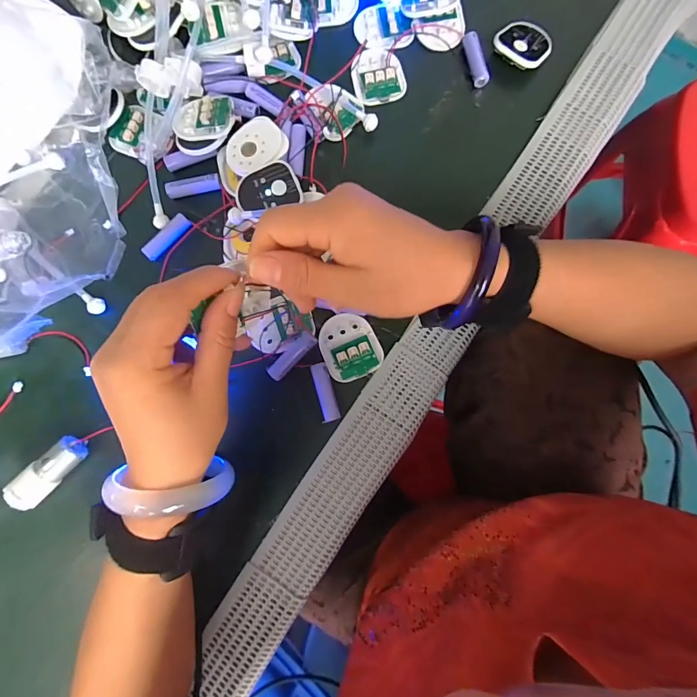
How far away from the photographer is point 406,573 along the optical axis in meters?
0.305

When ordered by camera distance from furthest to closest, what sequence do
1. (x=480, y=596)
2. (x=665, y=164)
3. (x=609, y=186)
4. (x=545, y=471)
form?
(x=609, y=186), (x=665, y=164), (x=545, y=471), (x=480, y=596)

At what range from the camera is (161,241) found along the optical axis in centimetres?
36.2

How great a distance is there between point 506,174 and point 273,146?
21.9 cm

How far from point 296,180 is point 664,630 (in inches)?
15.52

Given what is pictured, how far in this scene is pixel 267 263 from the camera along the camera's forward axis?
0.674ft

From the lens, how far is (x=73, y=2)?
0.361 meters

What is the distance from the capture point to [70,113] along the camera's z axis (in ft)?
1.198

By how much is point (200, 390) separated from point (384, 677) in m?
0.208

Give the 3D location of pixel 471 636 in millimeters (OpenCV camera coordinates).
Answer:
(76, 179, 243)

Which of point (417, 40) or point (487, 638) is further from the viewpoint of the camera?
point (417, 40)

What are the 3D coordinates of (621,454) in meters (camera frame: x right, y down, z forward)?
(0.248, 0.097, 0.356)

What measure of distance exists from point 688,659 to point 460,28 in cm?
50.9

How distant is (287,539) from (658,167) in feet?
2.452

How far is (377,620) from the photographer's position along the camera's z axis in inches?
11.00

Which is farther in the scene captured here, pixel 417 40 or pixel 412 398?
pixel 417 40

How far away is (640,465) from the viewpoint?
0.372 metres

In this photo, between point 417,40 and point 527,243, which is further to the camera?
point 417,40

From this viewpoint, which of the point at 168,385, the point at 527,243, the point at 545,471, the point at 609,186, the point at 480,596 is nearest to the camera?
the point at 168,385

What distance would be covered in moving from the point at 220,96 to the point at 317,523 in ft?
1.290

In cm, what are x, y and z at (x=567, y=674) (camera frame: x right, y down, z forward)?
(11.5, 17.2, 20.7)

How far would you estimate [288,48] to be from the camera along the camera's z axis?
0.388 metres

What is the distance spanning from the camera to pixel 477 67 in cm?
37.6
